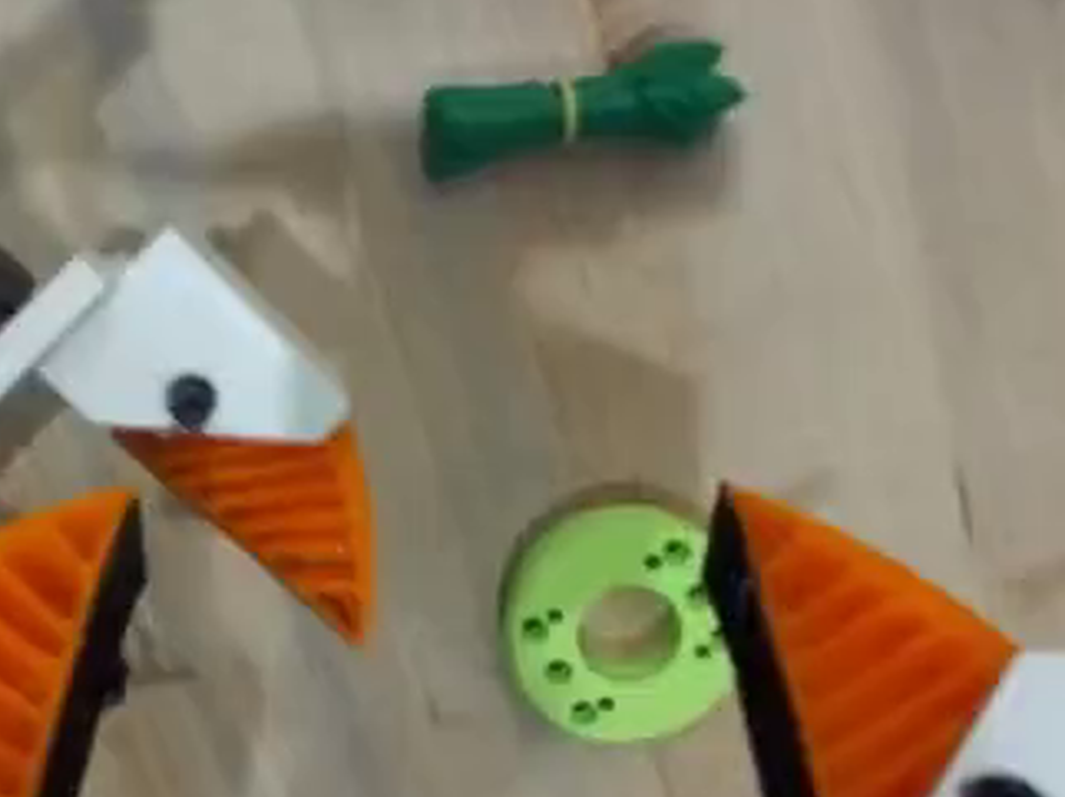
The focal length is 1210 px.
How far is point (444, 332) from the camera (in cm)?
44.6
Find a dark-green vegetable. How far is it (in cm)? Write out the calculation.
Location: (583, 110)
Edge pixels: (420, 131), (738, 84)
Span in pixels = sqrt((738 - 420)^2 + (131 - 84)^2) = 321 px
Physical span: about 10.7 cm
Depth = focal length * physical span / span in pixels = 1210 * 10.7 / 321 = 40.3 cm
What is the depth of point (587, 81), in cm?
41.5
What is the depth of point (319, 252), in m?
0.437
